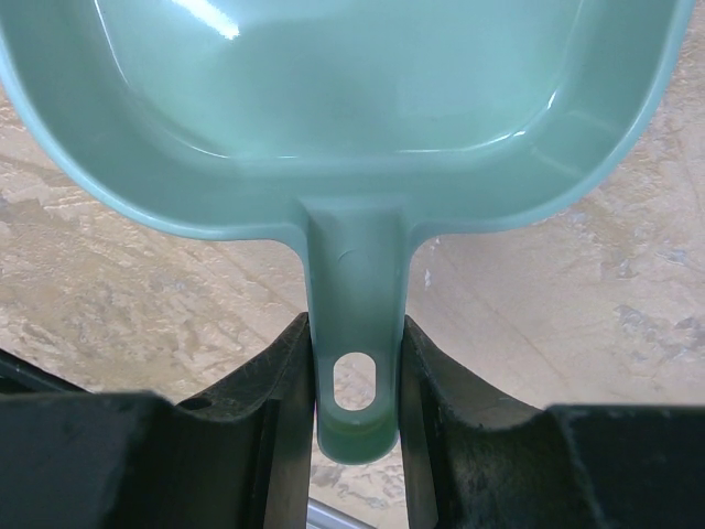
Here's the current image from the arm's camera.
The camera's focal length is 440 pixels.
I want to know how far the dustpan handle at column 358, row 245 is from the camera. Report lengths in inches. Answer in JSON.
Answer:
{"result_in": 4}
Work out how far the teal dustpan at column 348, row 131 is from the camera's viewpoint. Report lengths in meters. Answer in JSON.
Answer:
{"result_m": 0.12}
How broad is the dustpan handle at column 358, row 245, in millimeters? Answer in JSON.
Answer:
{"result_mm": 25}
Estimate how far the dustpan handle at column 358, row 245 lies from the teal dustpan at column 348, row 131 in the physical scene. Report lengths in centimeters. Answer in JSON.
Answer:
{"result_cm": 3}
